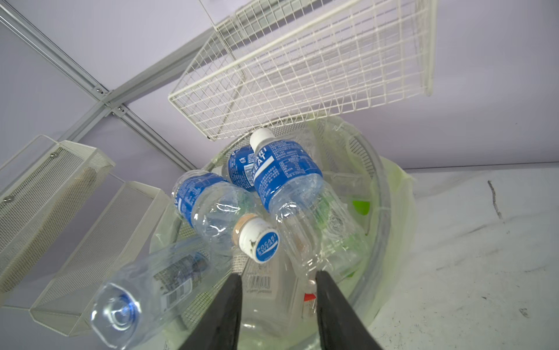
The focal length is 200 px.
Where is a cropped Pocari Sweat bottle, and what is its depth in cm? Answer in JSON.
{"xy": [323, 236], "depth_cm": 15.1}
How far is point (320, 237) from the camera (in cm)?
15.2
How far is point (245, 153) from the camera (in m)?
0.26
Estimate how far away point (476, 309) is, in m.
0.29
